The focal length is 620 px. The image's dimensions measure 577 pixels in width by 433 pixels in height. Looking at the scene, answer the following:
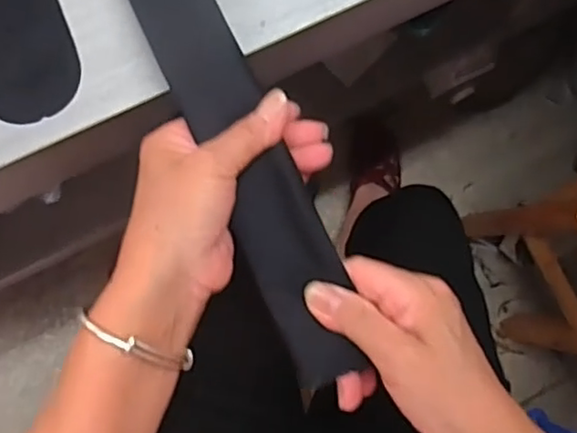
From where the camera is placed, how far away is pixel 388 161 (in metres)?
1.11

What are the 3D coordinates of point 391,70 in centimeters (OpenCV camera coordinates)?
(16.9, -24.0, 100.0)

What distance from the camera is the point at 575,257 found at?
925 mm

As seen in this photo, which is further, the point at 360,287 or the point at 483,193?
the point at 483,193

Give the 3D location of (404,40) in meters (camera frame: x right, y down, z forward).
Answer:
(0.184, -0.280, 0.963)

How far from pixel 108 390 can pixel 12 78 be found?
199 millimetres

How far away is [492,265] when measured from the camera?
1151 millimetres

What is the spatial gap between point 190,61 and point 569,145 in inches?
38.17

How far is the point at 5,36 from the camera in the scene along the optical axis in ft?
1.23

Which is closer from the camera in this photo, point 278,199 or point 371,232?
point 278,199

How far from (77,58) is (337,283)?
21.3 centimetres

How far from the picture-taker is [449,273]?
26.15 inches

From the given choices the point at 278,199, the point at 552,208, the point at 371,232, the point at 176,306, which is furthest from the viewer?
the point at 552,208

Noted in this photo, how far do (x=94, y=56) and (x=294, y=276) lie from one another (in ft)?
0.61

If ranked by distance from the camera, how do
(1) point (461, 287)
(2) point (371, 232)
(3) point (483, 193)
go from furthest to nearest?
(3) point (483, 193) > (2) point (371, 232) > (1) point (461, 287)

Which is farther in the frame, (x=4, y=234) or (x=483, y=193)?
(x=483, y=193)

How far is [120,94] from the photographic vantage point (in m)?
0.39

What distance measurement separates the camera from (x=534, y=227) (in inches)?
33.71

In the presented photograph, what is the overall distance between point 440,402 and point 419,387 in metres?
0.01

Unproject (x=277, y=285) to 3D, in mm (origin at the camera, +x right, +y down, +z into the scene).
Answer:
(-6, 38, 357)

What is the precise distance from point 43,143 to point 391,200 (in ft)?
1.41

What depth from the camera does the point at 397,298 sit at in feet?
1.14

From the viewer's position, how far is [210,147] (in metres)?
0.33
